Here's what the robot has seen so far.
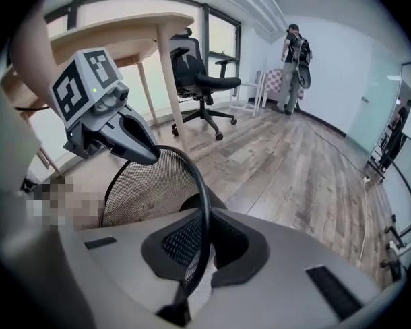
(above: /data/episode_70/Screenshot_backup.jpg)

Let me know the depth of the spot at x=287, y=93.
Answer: Approximately 1.348 m.
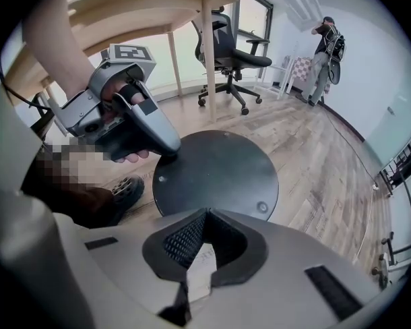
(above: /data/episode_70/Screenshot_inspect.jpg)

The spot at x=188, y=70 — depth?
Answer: Approximately 1.098 m.
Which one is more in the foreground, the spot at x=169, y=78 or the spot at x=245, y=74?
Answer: The spot at x=169, y=78.
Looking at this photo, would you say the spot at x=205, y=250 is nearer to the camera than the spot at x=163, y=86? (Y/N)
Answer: Y.
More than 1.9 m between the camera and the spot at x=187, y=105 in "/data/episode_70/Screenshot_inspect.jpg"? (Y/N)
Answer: N.
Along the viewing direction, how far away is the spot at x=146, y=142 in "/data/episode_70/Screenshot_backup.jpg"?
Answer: Approximately 0.170 m.
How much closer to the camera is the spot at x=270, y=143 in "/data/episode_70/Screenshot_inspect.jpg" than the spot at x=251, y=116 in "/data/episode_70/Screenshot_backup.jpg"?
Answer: 0.746 m.
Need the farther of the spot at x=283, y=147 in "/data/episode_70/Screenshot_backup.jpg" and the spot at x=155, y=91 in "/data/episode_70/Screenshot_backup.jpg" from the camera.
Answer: The spot at x=155, y=91 in "/data/episode_70/Screenshot_backup.jpg".
